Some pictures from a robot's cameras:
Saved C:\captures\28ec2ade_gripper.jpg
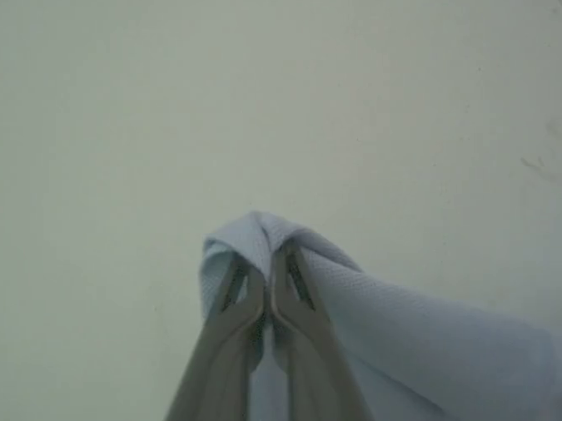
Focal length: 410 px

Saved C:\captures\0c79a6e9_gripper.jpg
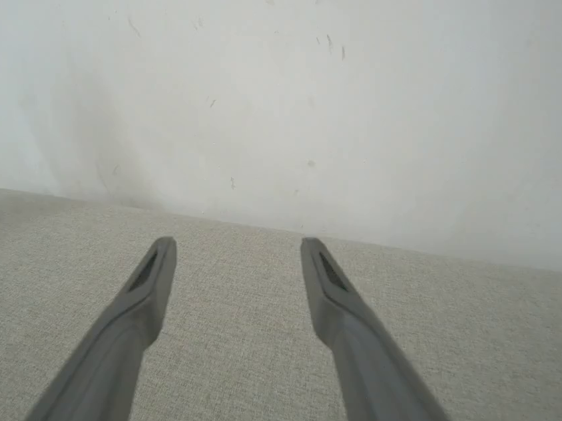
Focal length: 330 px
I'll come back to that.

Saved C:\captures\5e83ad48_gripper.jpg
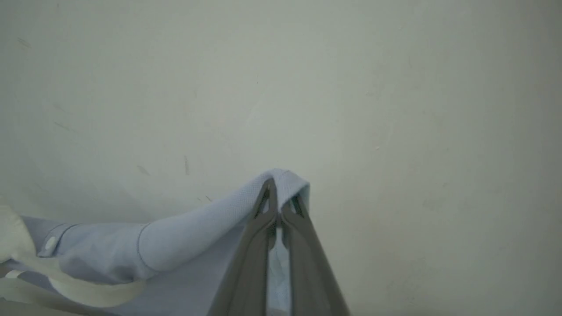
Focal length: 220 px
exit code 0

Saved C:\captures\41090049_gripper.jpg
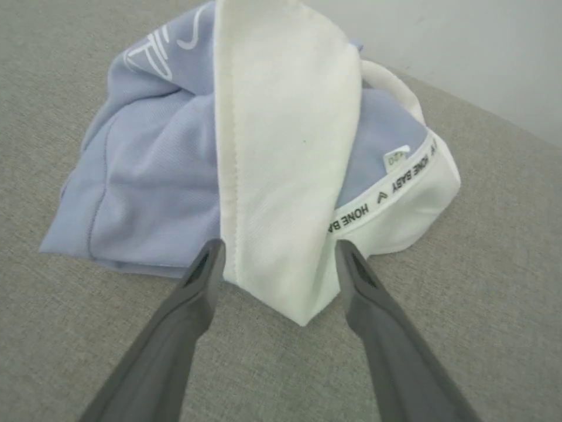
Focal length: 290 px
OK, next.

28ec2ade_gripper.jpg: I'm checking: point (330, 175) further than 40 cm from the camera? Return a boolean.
false

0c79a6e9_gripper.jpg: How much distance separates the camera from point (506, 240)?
roughly 47.3 cm

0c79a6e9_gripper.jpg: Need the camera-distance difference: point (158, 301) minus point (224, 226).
roughly -31.8 cm

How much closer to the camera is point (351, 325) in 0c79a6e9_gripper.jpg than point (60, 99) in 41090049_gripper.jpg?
12.5 cm

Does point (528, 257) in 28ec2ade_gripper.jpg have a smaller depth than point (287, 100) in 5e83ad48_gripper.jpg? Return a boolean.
false

